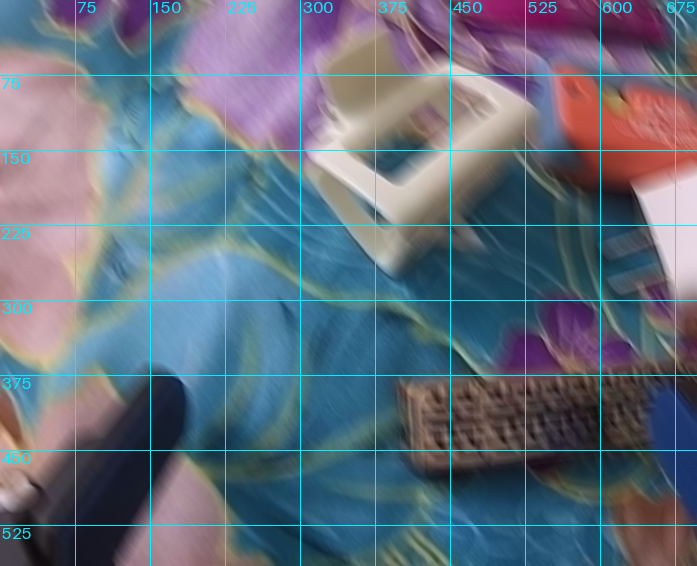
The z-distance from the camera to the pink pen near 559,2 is 0.169 m.
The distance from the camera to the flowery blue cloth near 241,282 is 0.140 m.
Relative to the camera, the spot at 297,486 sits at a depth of 0.126 m.
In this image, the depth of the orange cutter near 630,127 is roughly 0.142 m.
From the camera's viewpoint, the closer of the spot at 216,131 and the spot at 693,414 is the spot at 693,414.
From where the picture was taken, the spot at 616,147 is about 0.141 m away.
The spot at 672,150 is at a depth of 0.141 m.
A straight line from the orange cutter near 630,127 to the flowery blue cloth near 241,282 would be 0.119 m long.
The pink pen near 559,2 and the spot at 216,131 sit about 0.128 m from each other.
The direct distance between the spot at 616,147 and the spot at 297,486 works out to 0.125 m.
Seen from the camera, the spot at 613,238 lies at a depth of 0.155 m.
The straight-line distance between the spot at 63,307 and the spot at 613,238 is 0.160 m.
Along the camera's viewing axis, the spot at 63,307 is 0.134 m out.
